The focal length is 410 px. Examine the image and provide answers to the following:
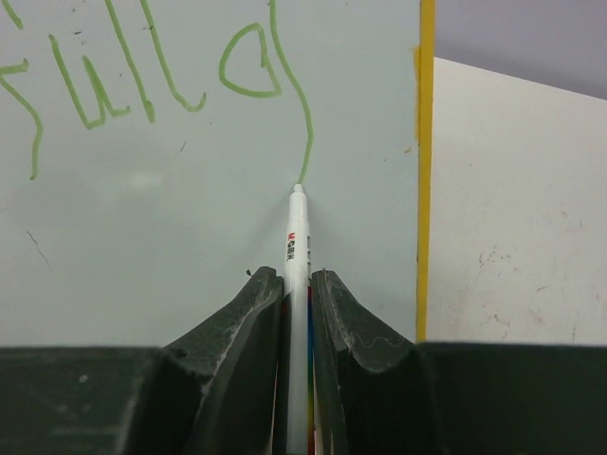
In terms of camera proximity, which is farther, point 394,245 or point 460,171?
point 460,171

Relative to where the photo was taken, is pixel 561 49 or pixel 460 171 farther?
pixel 561 49

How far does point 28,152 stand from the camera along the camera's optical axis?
6.80 inches

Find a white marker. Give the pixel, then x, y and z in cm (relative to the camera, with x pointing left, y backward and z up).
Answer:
[296,237], at (0.3, -15.7, -0.4)

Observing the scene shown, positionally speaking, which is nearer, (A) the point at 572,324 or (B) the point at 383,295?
(B) the point at 383,295

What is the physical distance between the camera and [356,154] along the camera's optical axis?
0.576ft

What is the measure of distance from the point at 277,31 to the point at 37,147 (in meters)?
0.11

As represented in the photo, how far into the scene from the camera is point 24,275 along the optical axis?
0.21 meters

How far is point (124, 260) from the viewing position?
0.672 ft

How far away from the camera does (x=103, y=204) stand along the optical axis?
0.618 feet

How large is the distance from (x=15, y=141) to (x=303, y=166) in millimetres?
120

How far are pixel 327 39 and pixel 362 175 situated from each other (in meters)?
0.06

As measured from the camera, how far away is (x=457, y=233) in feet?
1.17

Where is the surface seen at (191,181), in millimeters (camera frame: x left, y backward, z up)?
(50, -182, 20)

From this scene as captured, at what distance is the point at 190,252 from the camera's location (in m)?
0.20

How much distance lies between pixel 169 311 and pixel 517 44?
457mm

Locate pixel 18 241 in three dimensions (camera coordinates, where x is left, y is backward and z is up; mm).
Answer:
(137, -196, -7)

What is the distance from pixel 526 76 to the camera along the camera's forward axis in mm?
474
